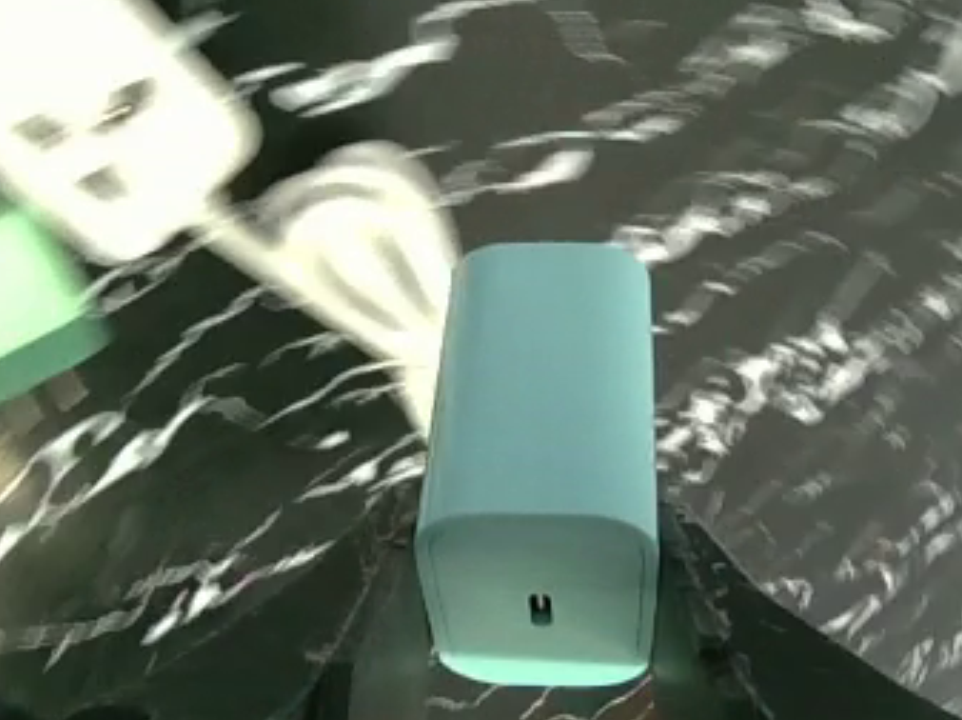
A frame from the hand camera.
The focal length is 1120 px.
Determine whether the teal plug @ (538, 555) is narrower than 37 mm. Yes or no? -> Yes.
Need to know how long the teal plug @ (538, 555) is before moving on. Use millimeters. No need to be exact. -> 56
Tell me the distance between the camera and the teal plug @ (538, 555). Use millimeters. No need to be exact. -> 124
